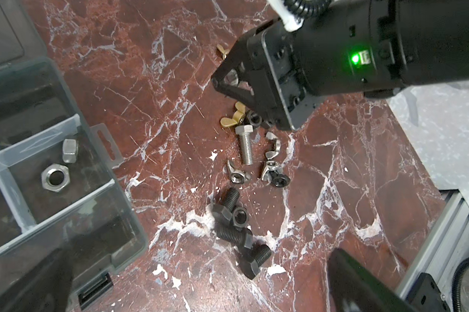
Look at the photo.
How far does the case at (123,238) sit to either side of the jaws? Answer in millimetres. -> left: 81
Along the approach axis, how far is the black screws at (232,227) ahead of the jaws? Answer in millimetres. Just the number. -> 160
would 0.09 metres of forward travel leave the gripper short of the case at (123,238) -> Yes
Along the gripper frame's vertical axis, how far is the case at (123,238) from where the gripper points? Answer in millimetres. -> down: 139
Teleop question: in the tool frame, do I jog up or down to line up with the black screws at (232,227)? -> down
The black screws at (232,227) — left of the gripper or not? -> No
